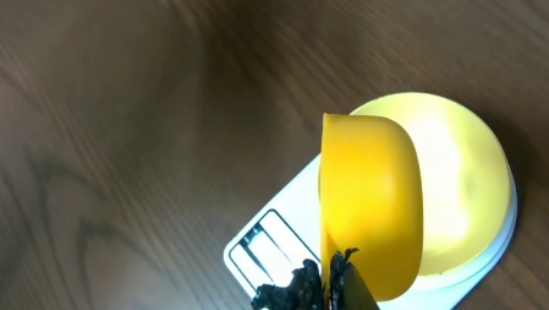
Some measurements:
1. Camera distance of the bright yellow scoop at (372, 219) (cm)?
10.9cm.
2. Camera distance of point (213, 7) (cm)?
44.4cm.
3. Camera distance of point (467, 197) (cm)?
25.8cm.
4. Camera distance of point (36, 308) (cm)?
39.1cm.
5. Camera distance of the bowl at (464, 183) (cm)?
26.2cm.
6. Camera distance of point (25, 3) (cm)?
53.6cm.
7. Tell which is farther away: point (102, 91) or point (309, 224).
Point (102, 91).
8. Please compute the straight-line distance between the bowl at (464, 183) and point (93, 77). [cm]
40.1cm.
